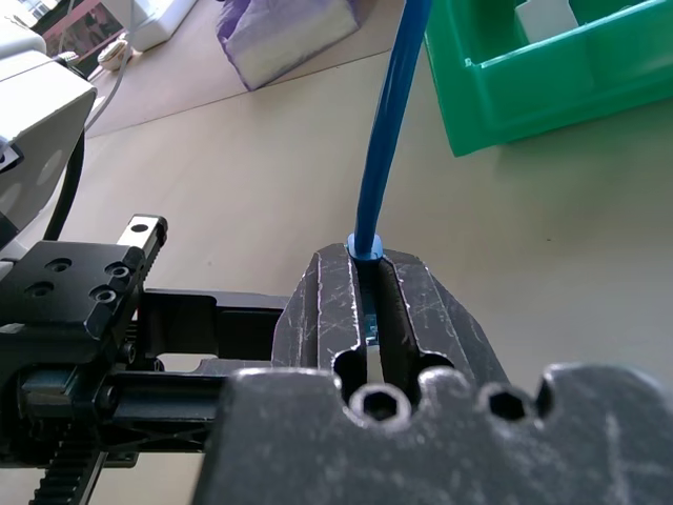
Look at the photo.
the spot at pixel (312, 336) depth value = 6.5 centimeters
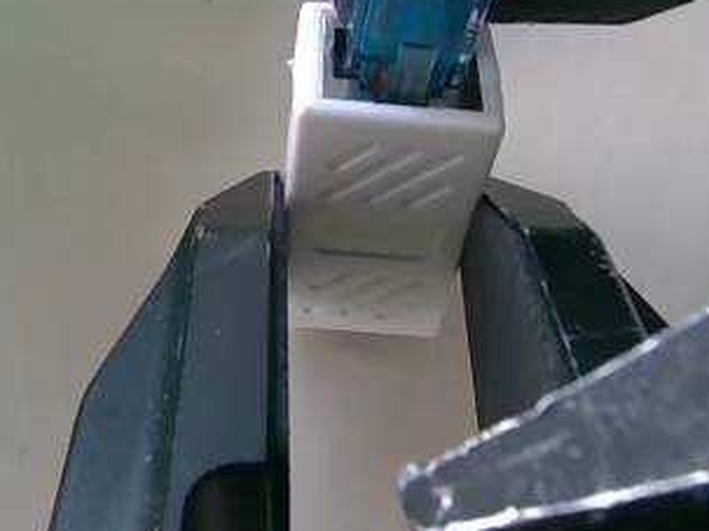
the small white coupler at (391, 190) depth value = 8.9 centimeters
